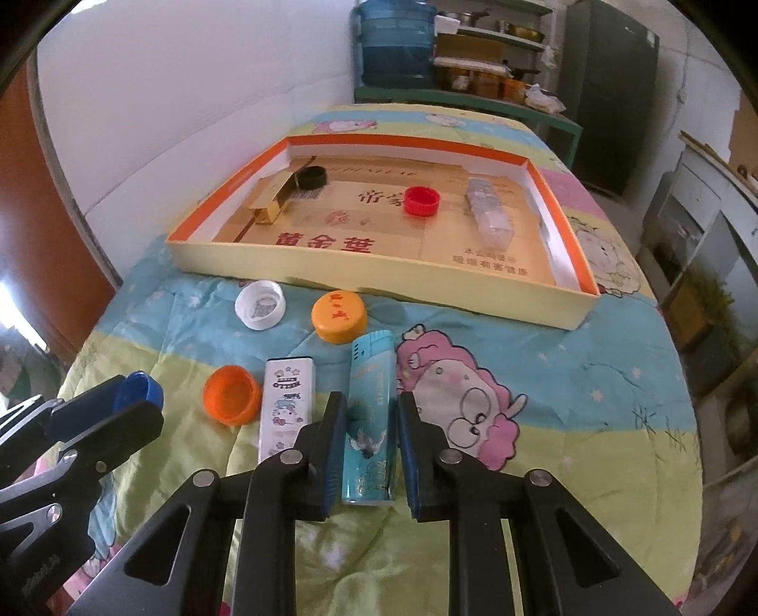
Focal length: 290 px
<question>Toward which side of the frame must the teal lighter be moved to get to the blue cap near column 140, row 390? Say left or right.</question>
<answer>left</answer>
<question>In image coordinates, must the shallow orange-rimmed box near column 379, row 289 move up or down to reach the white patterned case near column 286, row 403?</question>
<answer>down</answer>
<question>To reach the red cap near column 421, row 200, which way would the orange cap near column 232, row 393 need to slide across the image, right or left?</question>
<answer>right</answer>
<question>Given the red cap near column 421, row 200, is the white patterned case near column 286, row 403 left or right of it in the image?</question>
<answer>left</answer>
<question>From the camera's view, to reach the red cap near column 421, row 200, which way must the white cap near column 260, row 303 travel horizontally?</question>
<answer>right</answer>
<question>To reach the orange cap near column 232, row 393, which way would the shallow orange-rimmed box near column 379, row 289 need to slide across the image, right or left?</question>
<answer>left</answer>
